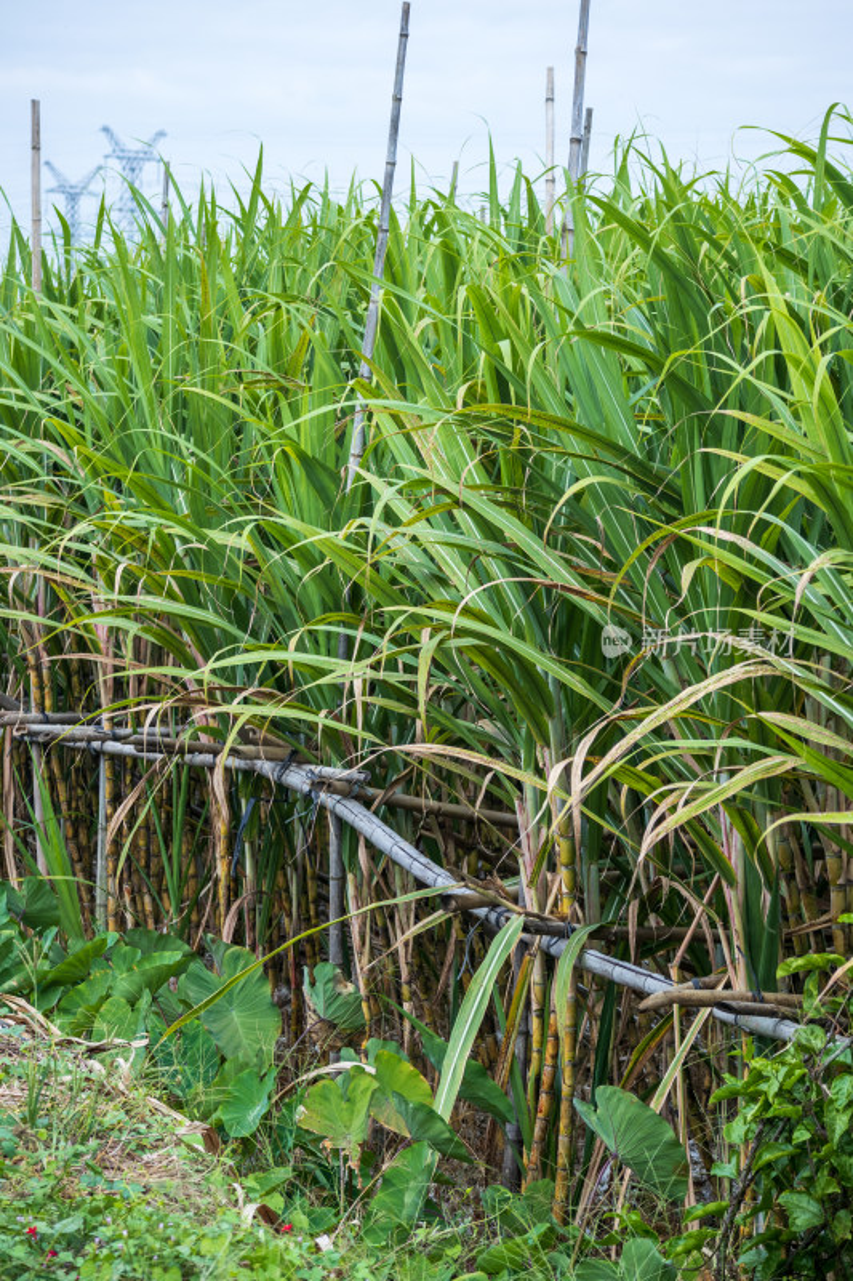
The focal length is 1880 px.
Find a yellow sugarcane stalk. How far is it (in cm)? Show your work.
Position in the image: (544, 1100)
Endpoints: (532, 1182), (552, 1006)
Span in the image = √((552 − 532)² + (1182 − 1006)²) = 177 px
Actual span ≈ 39.1 cm
Distance from the camera = focal length × actual span / span in the image = 1880 × 39.1 / 177 = 415.3 cm
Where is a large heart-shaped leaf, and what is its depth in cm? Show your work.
Position in the image: (236, 1007)
Endpoints: (199, 961), (269, 1064)
Span in the image = √((269 − 199)² + (1064 − 961)²) = 125 px
Actual span ≈ 30.0 cm
Distance from the camera = focal length × actual span / span in the image = 1880 × 30.0 / 125 = 451.2 cm
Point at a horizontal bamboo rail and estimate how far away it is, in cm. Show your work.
Position in the image: (434, 873)
Endpoints: (24, 732), (786, 1040)
Span in the image = √((786 − 24)² + (1040 − 732)²) = 822 px
Actual span ≈ 189.5 cm
Distance from the camera = focal length × actual span / span in the image = 1880 × 189.5 / 822 = 433.4 cm
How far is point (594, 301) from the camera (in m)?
4.260
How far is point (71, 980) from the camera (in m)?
5.066
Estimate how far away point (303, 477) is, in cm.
462.8
